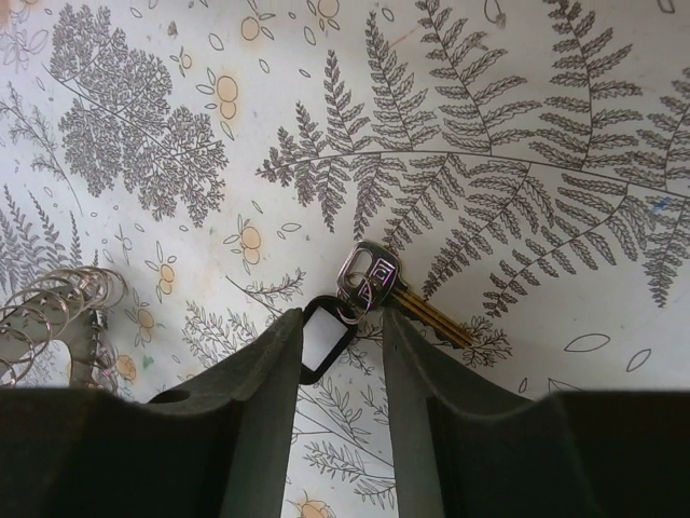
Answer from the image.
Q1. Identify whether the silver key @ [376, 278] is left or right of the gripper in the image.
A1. right

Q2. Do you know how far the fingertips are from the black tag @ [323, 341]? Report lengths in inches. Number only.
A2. 1.1

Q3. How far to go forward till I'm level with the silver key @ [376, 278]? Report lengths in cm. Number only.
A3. 1.3

